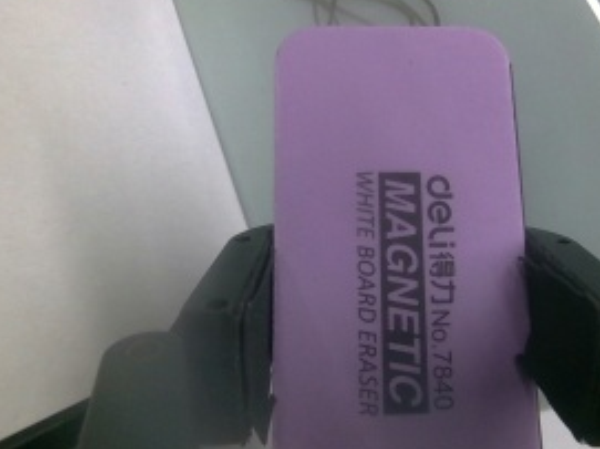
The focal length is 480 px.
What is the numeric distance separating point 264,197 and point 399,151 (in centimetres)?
10.6

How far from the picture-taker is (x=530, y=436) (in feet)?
0.23

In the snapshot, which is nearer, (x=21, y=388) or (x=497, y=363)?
(x=497, y=363)

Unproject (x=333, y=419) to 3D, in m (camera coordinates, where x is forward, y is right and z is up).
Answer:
(0.075, 0.005, -0.031)

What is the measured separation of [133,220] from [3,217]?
3.5 cm

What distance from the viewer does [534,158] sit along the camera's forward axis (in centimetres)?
13.0

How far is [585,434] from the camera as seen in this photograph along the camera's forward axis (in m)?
0.07

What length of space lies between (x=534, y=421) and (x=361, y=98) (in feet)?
0.20

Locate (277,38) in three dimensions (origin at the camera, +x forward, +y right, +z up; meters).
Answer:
(0.181, -0.008, 0.069)

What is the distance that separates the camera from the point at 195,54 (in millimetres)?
204

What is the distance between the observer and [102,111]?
176mm

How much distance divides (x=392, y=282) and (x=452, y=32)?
4.6 cm

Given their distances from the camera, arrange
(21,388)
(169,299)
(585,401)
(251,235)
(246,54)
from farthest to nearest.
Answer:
1. (246,54)
2. (169,299)
3. (21,388)
4. (251,235)
5. (585,401)

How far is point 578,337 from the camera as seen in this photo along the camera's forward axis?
0.215 feet

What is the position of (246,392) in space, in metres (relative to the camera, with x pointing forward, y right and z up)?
(0.068, -0.007, -0.024)

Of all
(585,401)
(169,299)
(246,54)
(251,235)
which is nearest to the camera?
(585,401)

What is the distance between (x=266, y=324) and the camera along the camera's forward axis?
7.6 cm

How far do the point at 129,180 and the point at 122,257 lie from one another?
1.10 inches

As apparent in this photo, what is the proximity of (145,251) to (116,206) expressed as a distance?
0.02 meters

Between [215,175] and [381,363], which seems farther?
[215,175]

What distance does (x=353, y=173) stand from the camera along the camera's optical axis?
81mm

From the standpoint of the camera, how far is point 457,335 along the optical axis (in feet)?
0.24

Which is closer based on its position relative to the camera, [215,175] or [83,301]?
[83,301]
